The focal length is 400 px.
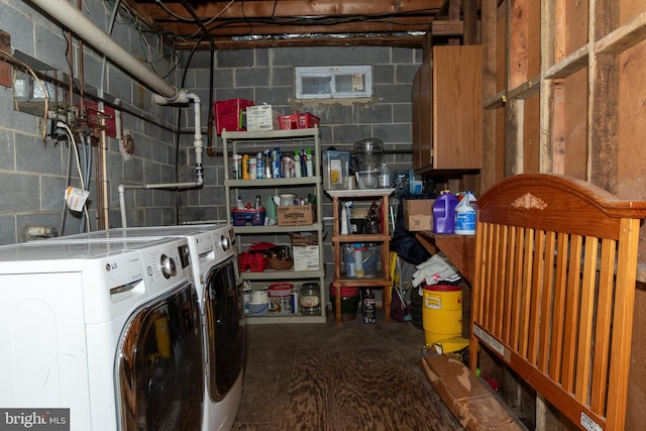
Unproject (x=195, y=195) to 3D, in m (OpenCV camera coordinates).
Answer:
(-1.18, -0.19, 3.68)

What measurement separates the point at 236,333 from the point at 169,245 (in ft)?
2.29

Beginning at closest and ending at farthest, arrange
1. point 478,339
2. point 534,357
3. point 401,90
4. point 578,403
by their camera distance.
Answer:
1. point 578,403
2. point 534,357
3. point 478,339
4. point 401,90

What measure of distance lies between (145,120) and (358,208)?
73.2 inches

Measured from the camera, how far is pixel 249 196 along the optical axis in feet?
12.2

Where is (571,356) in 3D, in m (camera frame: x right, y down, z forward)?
(0.69, 0.39, 1.10)

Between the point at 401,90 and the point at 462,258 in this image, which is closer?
the point at 462,258

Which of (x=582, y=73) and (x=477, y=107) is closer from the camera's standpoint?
(x=582, y=73)

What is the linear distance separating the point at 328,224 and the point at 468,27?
1969 mm

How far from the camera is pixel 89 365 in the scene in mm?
891

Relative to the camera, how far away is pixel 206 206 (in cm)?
370

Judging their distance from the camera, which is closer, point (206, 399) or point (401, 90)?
point (206, 399)

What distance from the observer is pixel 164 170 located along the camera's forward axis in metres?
3.33

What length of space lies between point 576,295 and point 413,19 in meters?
2.80

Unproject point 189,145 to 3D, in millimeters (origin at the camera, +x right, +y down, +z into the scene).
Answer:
(-1231, -641, 3660)

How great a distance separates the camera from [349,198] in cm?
361

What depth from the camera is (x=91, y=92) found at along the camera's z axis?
7.27ft

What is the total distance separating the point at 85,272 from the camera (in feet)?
2.89

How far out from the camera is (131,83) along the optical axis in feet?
8.98

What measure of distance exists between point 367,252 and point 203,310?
2131 mm

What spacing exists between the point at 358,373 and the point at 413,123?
2.01 meters

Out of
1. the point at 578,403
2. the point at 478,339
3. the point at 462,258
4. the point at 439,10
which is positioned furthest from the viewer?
the point at 439,10

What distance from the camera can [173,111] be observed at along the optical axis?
11.5 feet
